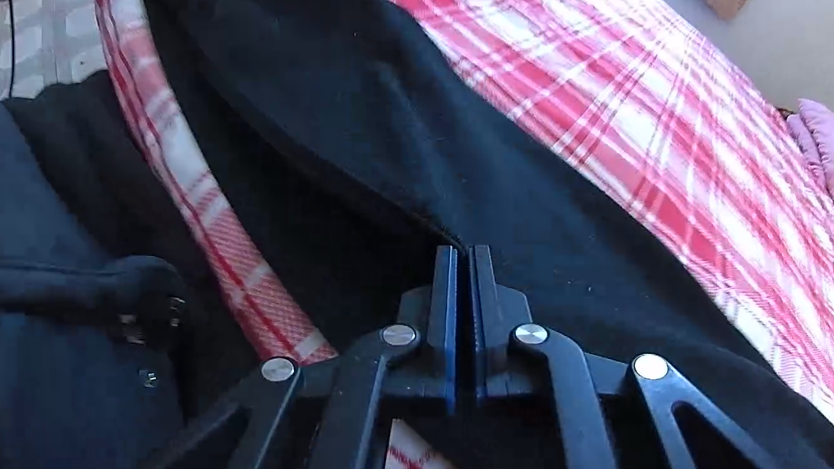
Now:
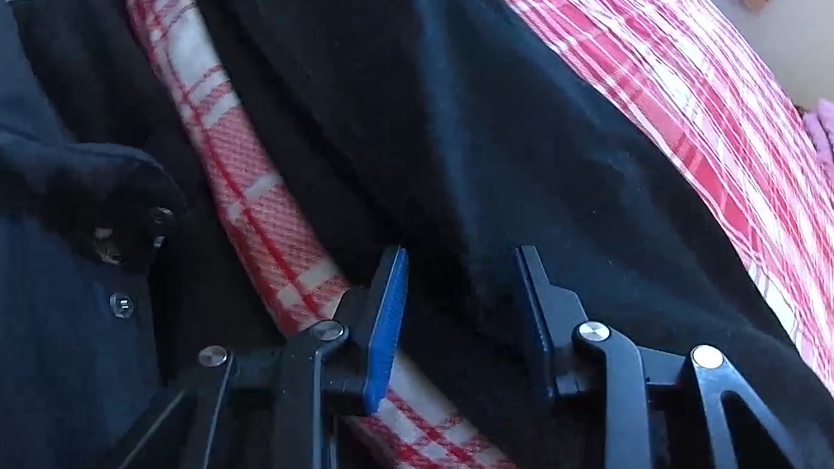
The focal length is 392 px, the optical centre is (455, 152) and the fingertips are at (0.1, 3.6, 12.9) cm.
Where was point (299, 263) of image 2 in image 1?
[294, 336]
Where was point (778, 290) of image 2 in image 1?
[750, 312]
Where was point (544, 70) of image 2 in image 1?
[499, 141]
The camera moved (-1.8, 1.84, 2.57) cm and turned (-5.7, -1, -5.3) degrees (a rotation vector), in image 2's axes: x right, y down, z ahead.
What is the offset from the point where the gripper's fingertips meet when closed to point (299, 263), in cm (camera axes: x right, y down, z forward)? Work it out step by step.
Match in image 1: (294, 336)
Lens distortion: too large to triangulate
Depth by eye ≈ 12.3 cm
Right of the camera ≈ -5.4 cm
Down from the camera ≈ 3.8 cm
From the fingertips = (right, down, depth) − fingertips = (-5.4, 3.8, 12.3) − (0.1, 3.6, 12.9) = (-5.5, 0.2, -0.6) cm
Between the fingers? no
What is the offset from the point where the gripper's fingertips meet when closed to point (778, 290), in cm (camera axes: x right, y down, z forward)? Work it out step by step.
Match in image 1: (750, 312)
Lens distortion: too large to triangulate
Depth by eye ≈ 19.8 cm
Right of the camera ≈ 23.5 cm
Down from the camera ≈ 10.0 cm
From the fingertips = (right, down, depth) − fingertips = (23.5, 10.0, 19.8) − (0.1, 3.6, 12.9) = (23.4, 6.4, 6.9) cm
Between the fingers? no
